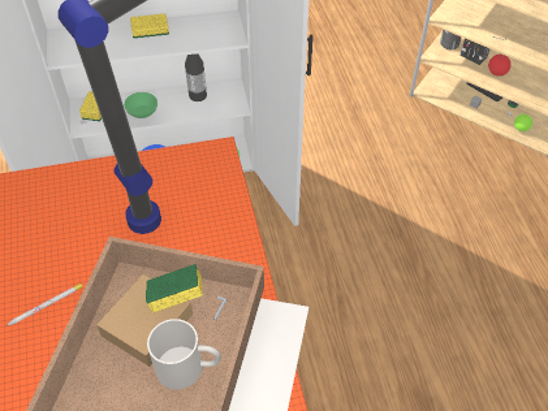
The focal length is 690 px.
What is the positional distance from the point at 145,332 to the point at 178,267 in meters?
0.16

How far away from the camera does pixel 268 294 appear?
133.9cm

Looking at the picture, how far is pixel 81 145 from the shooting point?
7.999 feet

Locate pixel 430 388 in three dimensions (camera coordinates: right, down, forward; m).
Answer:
(0.461, 0.540, 2.007)

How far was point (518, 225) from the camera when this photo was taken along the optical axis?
2.37m

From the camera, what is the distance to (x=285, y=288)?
2220mm

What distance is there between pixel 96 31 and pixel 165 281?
0.45m

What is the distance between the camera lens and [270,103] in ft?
6.93

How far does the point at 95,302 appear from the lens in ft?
4.27

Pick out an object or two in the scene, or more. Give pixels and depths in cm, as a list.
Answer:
- mug (176, 347): 126.4 cm
- box (137, 320): 125.2 cm
- sponge (173, 288): 122.8 cm

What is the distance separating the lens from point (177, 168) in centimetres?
153.7

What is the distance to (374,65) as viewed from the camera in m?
2.88

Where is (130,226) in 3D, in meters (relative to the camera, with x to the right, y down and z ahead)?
(-0.288, 0.043, 1.419)
